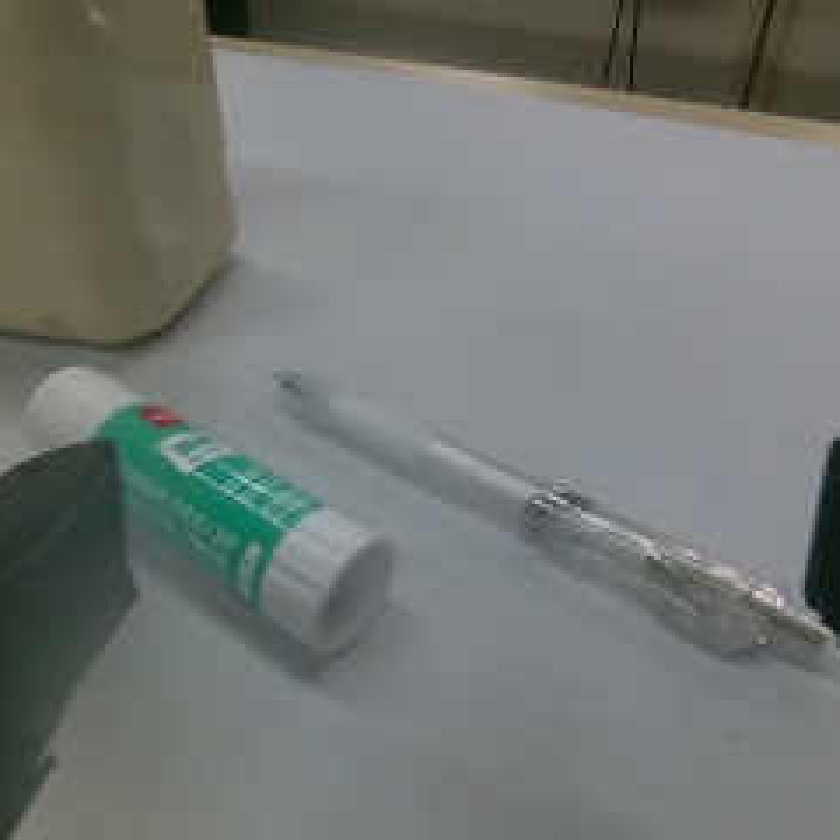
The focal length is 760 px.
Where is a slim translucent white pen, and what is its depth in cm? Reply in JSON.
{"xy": [722, 603], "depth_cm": 15.3}
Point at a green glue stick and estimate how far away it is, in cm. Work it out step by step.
Position in the image: (253, 530)
Endpoints: (174, 546), (238, 455)
Size in pixels = sqrt((238 - 174)^2 + (546 - 455)^2) = 111 px
Actual size ≈ 2.3 cm
Depth = focal length * actual size / size in pixels = 760 * 2.3 / 111 = 15.7 cm
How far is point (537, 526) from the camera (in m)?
0.17
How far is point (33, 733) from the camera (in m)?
0.07
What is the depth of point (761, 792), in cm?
12.9
